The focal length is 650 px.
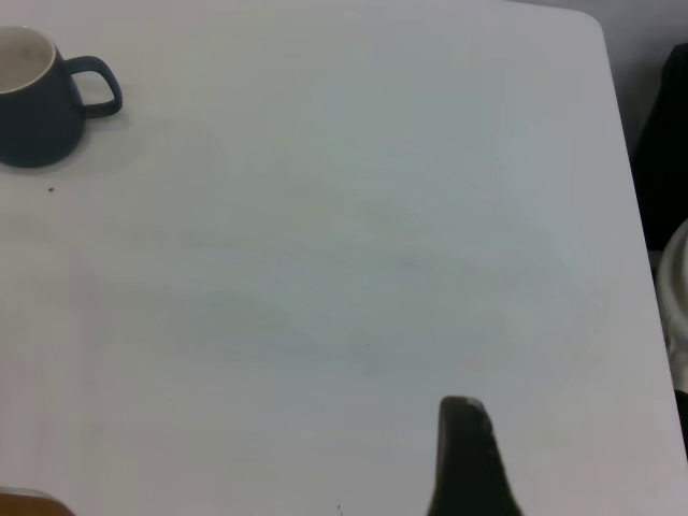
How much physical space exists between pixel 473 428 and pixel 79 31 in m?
0.657

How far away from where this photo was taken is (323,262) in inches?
21.07

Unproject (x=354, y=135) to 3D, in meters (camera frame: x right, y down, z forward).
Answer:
(0.015, -0.119, 0.607)

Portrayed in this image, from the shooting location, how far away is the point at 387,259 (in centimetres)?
54.1

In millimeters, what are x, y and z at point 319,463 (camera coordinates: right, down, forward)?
(-13, 139, 454)

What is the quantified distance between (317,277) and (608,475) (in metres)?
0.257

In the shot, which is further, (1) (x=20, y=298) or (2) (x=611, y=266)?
(2) (x=611, y=266)

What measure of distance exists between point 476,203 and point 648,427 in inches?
8.78

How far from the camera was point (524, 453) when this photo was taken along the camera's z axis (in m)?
0.468

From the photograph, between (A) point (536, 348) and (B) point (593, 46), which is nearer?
(A) point (536, 348)

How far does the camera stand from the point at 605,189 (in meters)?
0.594

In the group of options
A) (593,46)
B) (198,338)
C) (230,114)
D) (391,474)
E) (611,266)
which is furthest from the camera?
(593,46)

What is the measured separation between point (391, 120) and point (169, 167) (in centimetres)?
21.0

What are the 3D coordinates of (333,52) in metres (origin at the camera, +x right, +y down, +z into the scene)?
(-0.004, -0.213, 0.661)

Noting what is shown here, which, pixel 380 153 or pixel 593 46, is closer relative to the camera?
pixel 380 153

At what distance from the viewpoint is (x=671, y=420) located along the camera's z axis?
19.20 inches

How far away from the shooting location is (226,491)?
441mm

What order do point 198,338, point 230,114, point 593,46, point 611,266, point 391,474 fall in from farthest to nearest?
point 593,46, point 230,114, point 611,266, point 198,338, point 391,474

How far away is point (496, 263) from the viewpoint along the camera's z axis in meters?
0.546

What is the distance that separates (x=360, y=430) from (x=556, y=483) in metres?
0.140

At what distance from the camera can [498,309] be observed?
0.525 m

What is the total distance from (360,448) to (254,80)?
0.366 meters

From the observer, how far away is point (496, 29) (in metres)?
0.694
